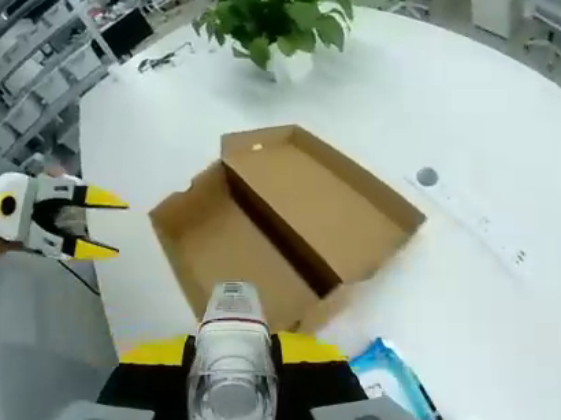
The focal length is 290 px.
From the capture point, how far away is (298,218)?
0.37m

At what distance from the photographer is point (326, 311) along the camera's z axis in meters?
0.32

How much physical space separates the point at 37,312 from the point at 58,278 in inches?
3.93

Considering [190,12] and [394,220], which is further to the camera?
[190,12]

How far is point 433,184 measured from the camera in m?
0.43

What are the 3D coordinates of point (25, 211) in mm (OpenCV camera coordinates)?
(-278, 2, 226)

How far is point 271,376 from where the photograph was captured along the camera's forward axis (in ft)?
0.26

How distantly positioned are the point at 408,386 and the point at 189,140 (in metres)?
0.67

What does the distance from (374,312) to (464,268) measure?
149 millimetres

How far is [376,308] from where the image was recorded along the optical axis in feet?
1.17

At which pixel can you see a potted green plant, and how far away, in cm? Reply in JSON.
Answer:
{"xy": [277, 8], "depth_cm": 50.0}

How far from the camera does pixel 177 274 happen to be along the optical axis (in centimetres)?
35.4

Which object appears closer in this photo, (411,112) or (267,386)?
(267,386)

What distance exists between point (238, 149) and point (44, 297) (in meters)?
0.46

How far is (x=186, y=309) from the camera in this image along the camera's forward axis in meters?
0.42

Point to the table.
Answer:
[502,132]

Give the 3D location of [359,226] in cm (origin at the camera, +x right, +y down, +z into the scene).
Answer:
(10.7, 2.2, 38.2)

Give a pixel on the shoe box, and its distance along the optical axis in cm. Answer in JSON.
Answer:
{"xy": [290, 220], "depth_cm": 36.1}

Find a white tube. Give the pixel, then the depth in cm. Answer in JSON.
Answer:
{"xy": [231, 357], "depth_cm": 8.2}

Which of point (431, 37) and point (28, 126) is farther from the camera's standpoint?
point (28, 126)

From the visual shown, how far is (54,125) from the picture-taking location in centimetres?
205.0
